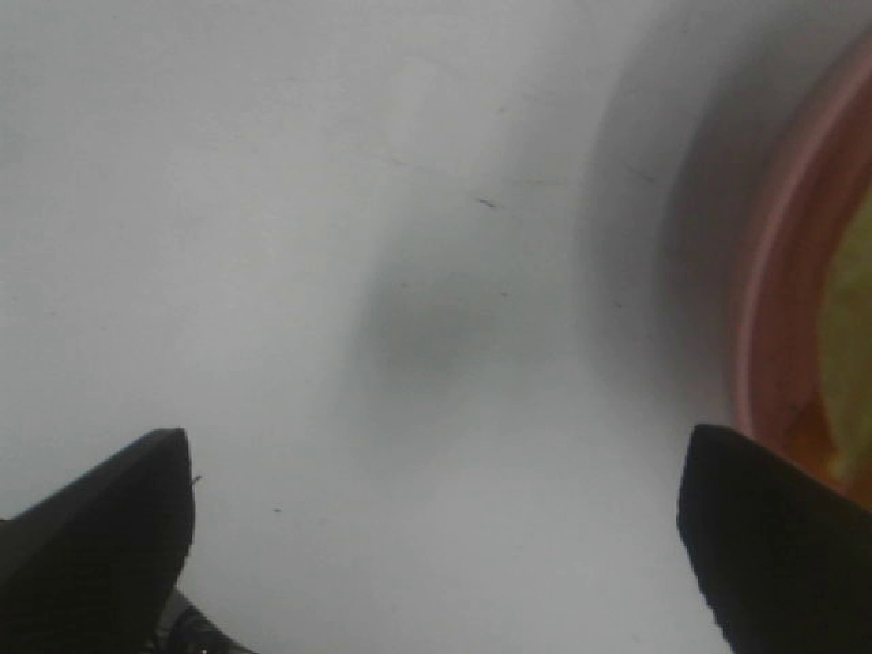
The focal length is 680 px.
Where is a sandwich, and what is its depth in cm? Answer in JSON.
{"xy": [848, 319], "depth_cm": 17.6}
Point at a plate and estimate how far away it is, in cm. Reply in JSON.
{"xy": [763, 314], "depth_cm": 18.5}
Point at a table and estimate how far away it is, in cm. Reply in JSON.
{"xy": [271, 205], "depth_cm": 19.5}
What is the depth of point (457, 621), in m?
0.221
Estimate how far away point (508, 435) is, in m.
0.207
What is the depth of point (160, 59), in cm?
18.7
